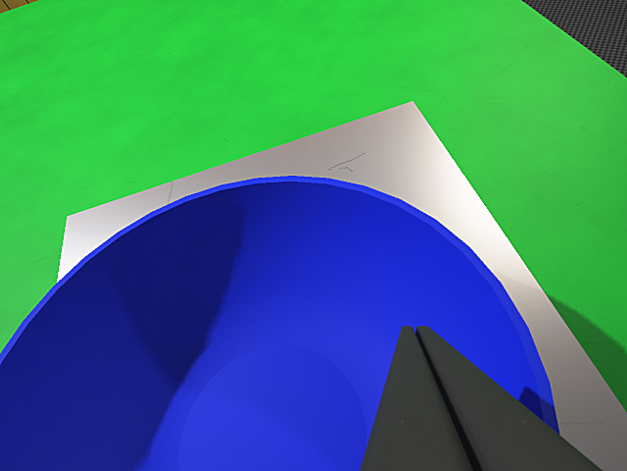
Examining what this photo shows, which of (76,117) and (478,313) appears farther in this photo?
(76,117)

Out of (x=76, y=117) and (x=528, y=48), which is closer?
(x=528, y=48)

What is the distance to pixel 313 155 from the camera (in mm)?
253

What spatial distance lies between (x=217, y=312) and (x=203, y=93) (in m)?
0.186

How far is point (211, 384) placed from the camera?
0.587 feet

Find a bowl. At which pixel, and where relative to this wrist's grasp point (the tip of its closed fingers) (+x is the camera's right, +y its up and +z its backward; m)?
(249, 334), offset (-0.051, -0.016, -0.078)

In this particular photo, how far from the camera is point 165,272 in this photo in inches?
7.32

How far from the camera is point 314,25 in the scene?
342 millimetres

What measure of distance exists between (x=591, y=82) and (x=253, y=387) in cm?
23.4

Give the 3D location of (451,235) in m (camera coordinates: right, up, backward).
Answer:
(0.044, 0.000, -0.143)

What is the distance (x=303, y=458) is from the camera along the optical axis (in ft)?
0.509

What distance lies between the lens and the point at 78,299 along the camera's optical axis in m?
0.170

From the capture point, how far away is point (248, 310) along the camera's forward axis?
0.626ft

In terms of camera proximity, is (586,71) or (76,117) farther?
(76,117)

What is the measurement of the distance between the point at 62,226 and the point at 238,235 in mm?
137

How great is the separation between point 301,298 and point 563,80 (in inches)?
7.56

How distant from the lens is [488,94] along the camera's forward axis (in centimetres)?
25.4

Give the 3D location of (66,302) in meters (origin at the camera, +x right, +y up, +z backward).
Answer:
(-0.092, -0.025, -0.167)
